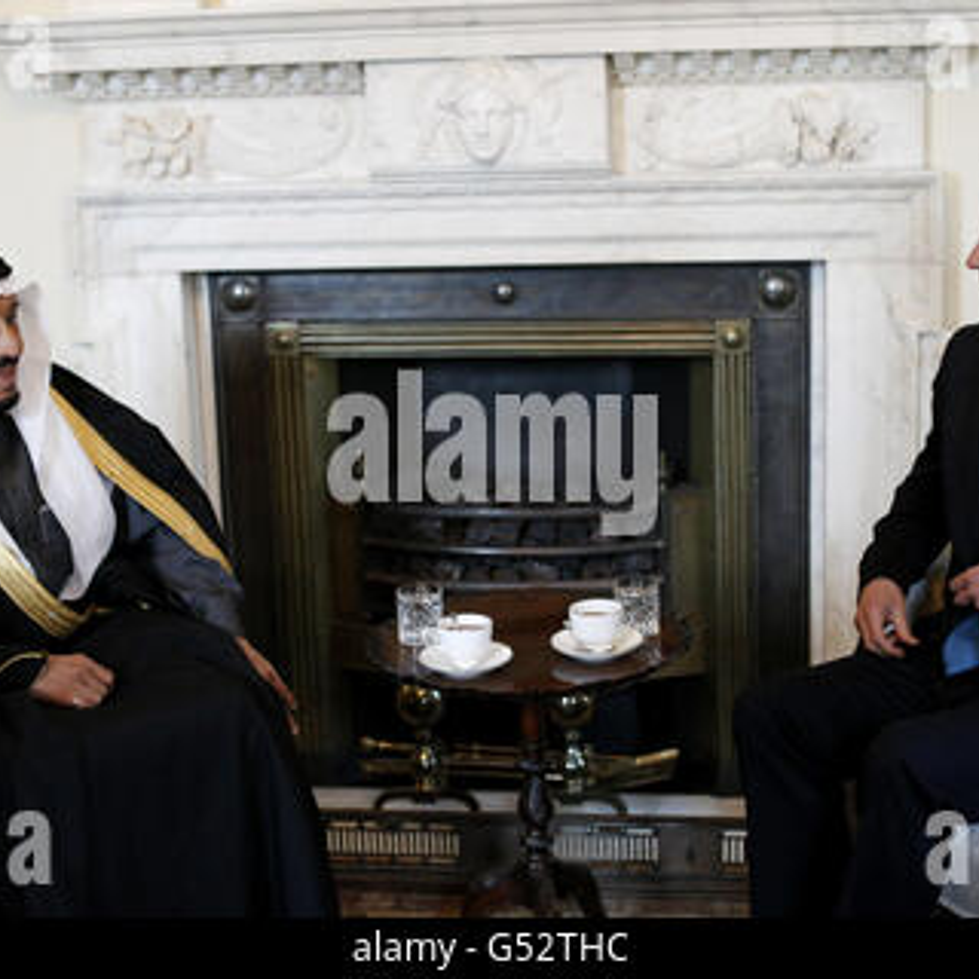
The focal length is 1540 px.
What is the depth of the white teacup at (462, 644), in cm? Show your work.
Edge pixels: (432, 640), (492, 640)
True span ≈ 10.2 cm
Apparent span = 492 - 432 = 60 px
Distance from the camera = focal length · true span / apparent span = 1540 · 10.2 / 60 = 261.8 cm
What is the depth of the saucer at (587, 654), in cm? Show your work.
Edge pixels: (550, 645), (645, 641)
True span ≈ 16.5 cm
Apparent span = √((645 - 550)² + (645 - 641)²) = 95 px
Distance from the camera = focal length · true span / apparent span = 1540 · 16.5 / 95 = 267.5 cm
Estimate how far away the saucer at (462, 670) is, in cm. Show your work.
Edge pixels: (417, 661), (513, 655)
True span ≈ 16.2 cm
Apparent span = √((513 - 417)² + (661 - 655)²) = 96 px
Distance from the camera = focal length · true span / apparent span = 1540 · 16.2 / 96 = 259.9 cm
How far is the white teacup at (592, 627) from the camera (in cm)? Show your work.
Edge pixels: (567, 623), (622, 623)
True span ≈ 9.4 cm
Apparent span = 622 - 567 = 55 px
Distance from the camera = focal length · true span / apparent span = 1540 · 9.4 / 55 = 263.2 cm
